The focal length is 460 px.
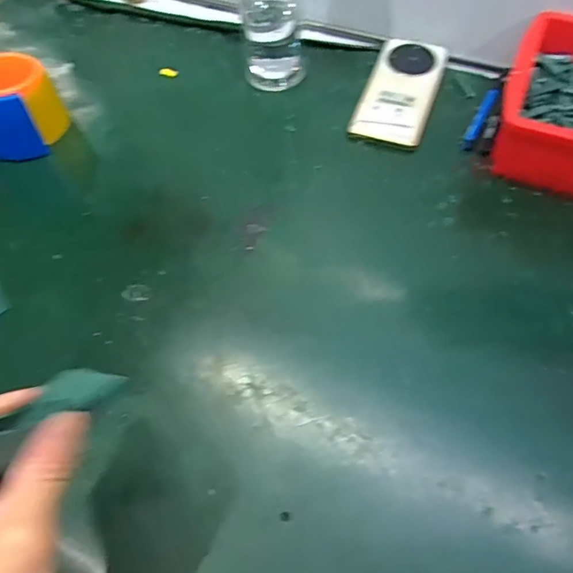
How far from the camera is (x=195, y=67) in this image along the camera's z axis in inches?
22.35

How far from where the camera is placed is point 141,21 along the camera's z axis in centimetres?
62.0

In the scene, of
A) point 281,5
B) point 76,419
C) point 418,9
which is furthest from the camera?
point 418,9

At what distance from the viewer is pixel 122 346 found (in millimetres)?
385

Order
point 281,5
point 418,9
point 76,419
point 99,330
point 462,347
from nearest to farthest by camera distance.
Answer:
point 76,419 < point 99,330 < point 462,347 < point 281,5 < point 418,9

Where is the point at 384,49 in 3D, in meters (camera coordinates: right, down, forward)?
(0.116, -0.281, 0.540)

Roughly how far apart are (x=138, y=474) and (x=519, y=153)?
1.476ft

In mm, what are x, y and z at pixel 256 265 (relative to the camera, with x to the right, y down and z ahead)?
(-28, -20, 432)

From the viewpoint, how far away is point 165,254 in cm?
43.3

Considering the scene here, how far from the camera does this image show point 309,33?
585 mm

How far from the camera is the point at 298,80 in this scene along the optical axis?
54.7 cm

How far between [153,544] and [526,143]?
1.517 ft

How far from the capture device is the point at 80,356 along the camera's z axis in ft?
1.248

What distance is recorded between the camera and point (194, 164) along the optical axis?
504mm

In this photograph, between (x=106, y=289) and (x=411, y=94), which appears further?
(x=411, y=94)

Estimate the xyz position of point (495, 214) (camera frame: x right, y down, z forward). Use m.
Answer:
(0.199, -0.069, 0.432)

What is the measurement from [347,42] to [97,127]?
12.71 inches

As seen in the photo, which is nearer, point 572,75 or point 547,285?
point 547,285

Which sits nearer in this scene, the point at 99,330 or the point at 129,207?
the point at 99,330

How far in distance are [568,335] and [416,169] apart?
0.215 m

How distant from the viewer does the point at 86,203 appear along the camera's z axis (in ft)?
1.568

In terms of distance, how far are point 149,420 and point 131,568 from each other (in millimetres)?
98

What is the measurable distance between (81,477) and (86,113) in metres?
0.405
